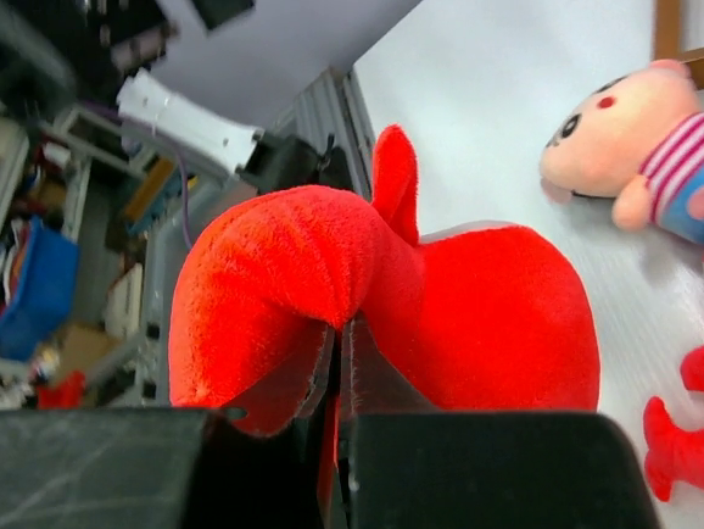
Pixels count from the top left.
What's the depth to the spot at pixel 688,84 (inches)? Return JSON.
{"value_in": 13.5}

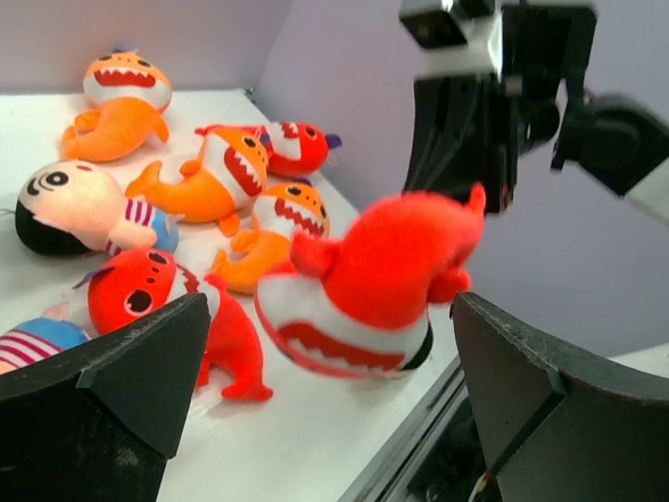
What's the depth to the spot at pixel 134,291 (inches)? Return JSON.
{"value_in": 16.5}

